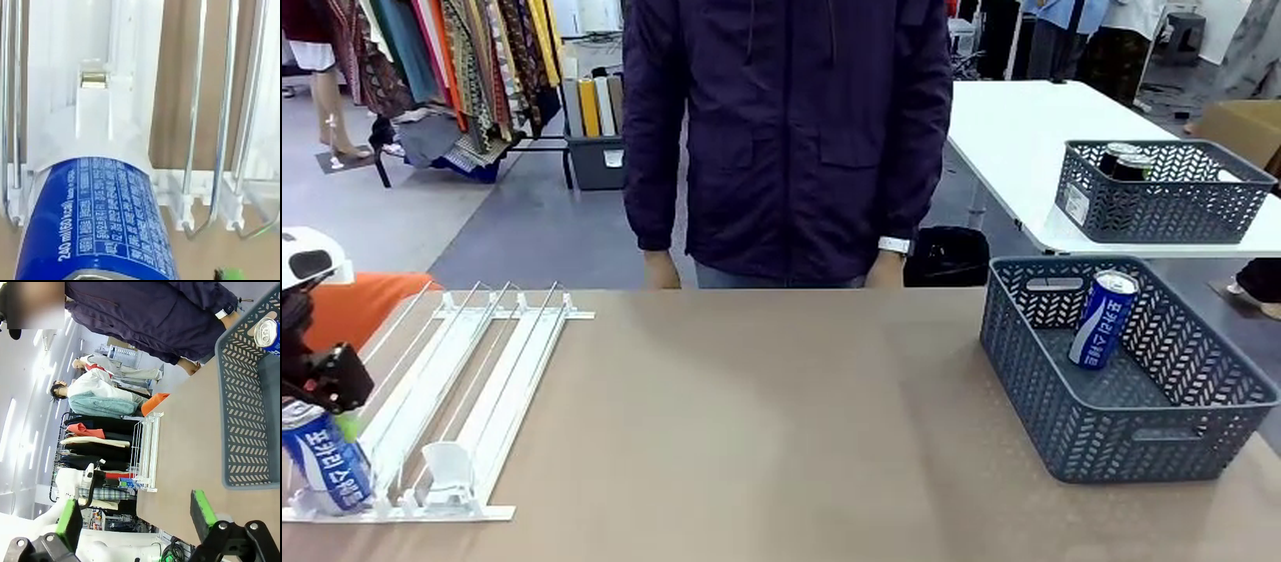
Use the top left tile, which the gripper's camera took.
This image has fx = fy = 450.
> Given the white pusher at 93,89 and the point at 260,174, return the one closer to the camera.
the white pusher at 93,89
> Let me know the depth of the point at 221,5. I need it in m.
0.222 m
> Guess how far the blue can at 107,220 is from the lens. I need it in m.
0.125 m
